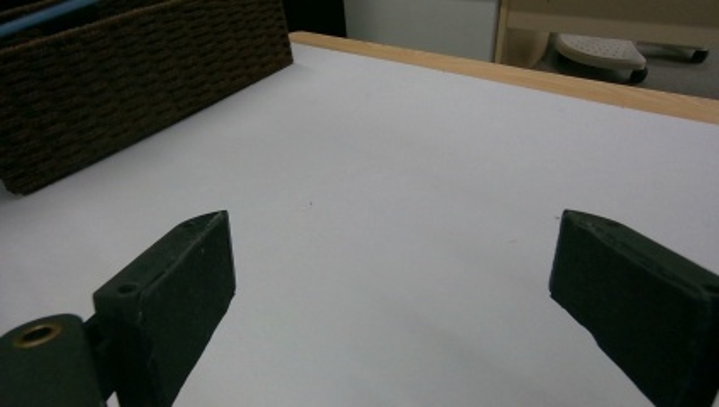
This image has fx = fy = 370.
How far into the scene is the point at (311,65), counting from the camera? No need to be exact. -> 54 centimeters or so.
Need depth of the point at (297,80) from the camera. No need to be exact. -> Estimated at 50 centimeters.
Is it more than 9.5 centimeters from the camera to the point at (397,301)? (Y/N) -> Y
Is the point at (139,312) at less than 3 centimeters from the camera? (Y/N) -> N
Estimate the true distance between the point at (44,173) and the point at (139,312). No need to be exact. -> Looks like 42 centimeters.
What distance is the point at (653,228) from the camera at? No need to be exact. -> Looks like 25 centimeters.
